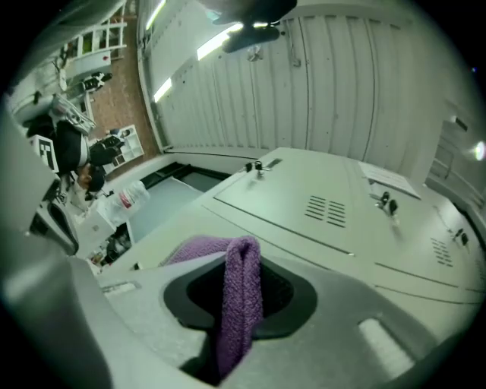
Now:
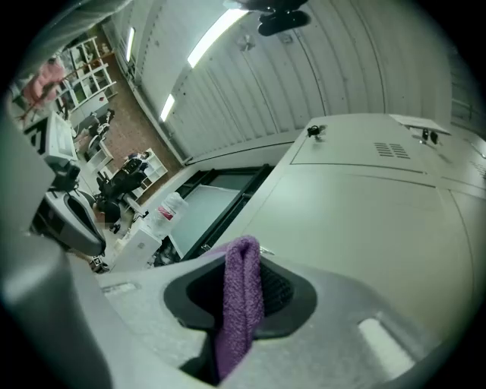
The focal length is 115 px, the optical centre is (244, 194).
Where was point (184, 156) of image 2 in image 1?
[165, 143]
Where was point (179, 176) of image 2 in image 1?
[154, 162]
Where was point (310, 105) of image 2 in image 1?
[295, 130]
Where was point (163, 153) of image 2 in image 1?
[145, 133]
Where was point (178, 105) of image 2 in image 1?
[175, 90]
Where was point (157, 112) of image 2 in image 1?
[153, 90]
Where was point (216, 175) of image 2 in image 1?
[190, 172]
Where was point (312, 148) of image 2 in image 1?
[246, 185]
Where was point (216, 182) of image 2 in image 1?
[188, 179]
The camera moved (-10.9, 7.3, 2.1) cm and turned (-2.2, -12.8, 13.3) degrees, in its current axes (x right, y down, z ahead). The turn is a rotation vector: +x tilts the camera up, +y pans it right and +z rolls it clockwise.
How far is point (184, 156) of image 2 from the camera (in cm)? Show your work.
Same point in image 1: (165, 143)
Lens distortion: too large to triangulate
Estimated depth ≈ 423.1 cm
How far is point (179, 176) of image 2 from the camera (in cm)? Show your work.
Same point in image 1: (154, 162)
Lens distortion: too large to triangulate
Estimated depth ≈ 352.4 cm
